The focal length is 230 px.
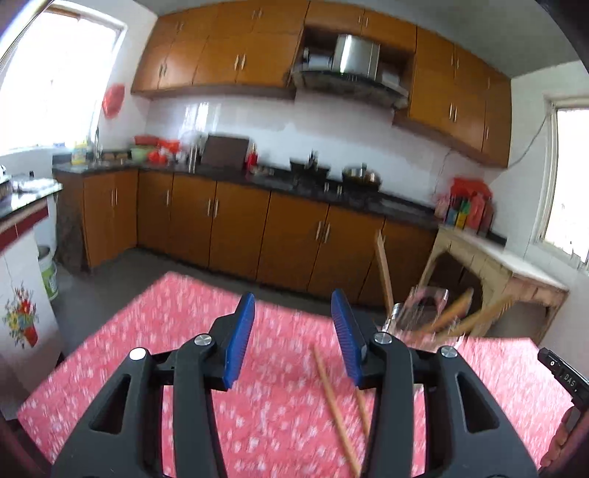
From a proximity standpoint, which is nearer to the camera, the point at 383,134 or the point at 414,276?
the point at 414,276

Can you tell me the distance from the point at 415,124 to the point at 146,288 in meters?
2.248

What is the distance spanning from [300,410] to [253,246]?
1.324m

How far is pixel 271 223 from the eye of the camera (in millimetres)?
1468

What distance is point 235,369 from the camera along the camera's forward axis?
7.6 centimetres

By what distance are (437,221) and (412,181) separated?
46.0cm

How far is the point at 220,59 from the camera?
131.2cm

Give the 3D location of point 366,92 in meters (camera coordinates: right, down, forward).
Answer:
(0.541, -1.087, 1.371)

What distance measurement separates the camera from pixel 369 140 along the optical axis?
174.0cm

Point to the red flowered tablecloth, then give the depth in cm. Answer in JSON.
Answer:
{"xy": [150, 321], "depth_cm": 33.6}

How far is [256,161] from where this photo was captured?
1.841 meters

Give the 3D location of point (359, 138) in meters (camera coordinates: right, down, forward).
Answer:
(0.560, -0.857, 1.744)

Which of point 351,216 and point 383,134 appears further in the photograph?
point 383,134

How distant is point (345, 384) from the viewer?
0.316 metres

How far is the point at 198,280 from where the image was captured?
151.6 cm

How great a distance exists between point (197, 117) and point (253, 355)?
2.207 meters

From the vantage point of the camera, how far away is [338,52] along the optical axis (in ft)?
4.160

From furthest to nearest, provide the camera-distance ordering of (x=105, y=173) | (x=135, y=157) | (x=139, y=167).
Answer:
1. (x=135, y=157)
2. (x=139, y=167)
3. (x=105, y=173)

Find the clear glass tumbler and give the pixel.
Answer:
[423,316]
